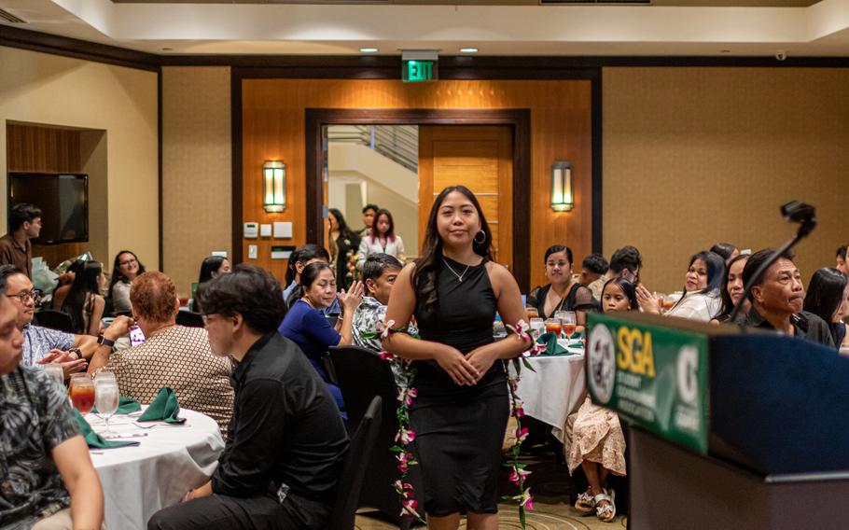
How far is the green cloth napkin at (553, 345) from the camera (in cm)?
524.6
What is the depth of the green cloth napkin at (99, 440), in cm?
293.9
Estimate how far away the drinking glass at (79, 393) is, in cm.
320.7
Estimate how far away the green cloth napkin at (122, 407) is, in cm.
347.9
